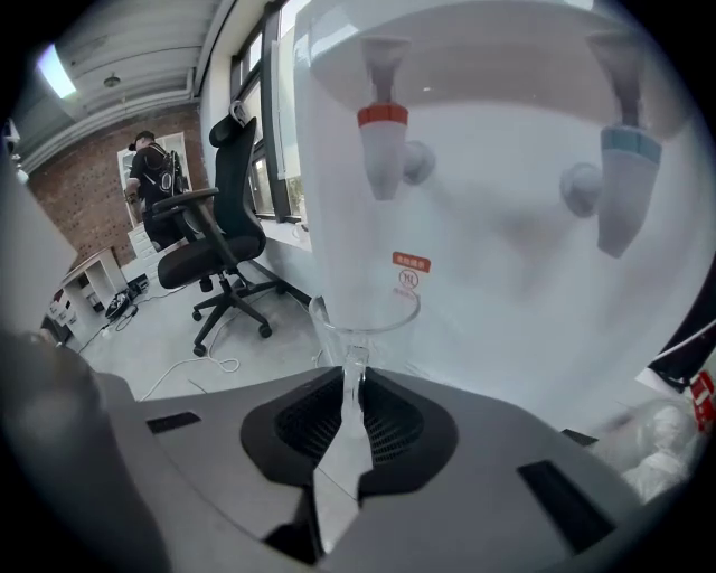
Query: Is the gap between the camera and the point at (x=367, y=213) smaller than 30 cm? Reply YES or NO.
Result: YES
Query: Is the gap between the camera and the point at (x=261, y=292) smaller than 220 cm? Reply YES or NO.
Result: YES
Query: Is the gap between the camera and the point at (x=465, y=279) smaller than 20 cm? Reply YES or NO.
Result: YES
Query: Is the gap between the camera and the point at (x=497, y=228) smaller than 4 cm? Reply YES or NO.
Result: NO
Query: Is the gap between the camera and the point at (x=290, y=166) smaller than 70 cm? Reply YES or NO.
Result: NO
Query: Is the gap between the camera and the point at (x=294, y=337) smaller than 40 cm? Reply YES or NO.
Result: NO
